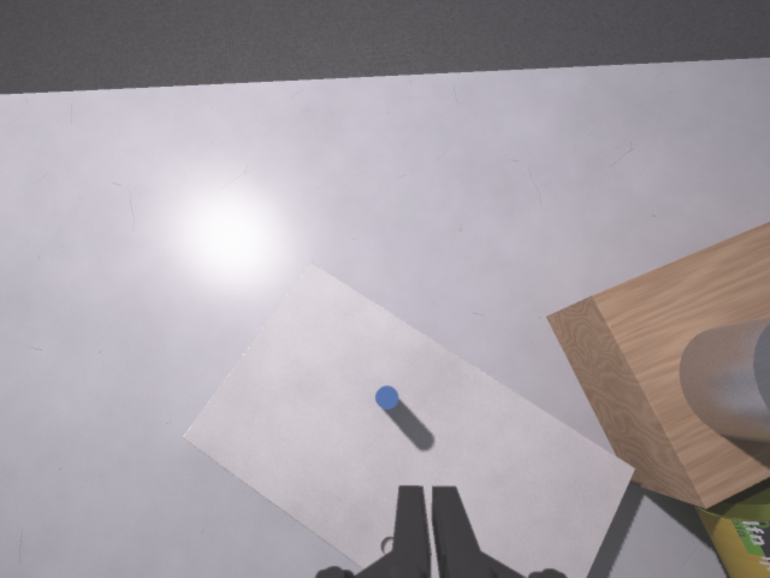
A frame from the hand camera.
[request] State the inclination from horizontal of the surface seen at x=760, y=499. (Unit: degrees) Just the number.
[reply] 89
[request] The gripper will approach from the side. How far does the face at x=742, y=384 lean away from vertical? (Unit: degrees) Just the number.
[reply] 0
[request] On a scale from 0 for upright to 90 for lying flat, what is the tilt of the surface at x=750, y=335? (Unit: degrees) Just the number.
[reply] 1
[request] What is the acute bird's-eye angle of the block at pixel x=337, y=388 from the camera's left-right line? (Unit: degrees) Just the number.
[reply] 33
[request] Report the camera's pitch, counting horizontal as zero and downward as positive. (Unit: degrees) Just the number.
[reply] 76
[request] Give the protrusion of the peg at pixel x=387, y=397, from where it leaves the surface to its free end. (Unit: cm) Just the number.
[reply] 3.3
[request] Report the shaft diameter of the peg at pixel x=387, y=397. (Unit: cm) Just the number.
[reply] 0.9
